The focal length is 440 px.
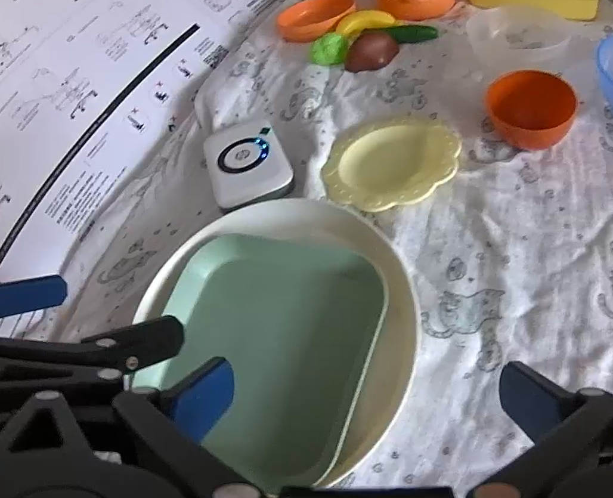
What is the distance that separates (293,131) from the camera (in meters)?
0.369

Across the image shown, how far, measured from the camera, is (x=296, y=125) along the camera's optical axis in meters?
0.369

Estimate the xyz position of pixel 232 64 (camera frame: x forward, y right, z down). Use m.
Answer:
(0.465, -0.088, -0.207)

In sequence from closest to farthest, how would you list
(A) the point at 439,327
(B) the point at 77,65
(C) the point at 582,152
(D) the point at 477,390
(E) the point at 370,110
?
1. (D) the point at 477,390
2. (A) the point at 439,327
3. (C) the point at 582,152
4. (E) the point at 370,110
5. (B) the point at 77,65

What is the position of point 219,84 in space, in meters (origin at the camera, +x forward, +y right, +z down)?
(0.430, -0.092, -0.167)

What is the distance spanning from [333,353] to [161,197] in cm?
23.7

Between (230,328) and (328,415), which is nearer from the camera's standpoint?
(328,415)

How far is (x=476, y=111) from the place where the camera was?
1.015ft

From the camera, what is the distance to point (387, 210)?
0.926ft

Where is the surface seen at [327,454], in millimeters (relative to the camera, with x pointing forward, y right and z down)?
(194, 8, 97)

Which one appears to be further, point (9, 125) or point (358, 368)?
point (9, 125)

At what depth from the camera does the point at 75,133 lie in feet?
1.395

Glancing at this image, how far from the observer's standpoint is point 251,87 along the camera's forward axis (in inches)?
17.21

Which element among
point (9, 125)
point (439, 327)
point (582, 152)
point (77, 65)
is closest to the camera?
point (439, 327)

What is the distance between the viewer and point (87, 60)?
442mm

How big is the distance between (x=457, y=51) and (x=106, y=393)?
0.383m

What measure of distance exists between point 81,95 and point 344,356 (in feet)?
1.362

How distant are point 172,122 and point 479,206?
36.3cm

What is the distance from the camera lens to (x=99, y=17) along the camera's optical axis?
455mm

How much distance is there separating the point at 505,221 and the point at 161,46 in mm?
453

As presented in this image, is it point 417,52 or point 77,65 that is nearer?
point 417,52

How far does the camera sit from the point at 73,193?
416mm

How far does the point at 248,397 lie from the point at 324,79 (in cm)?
29.4
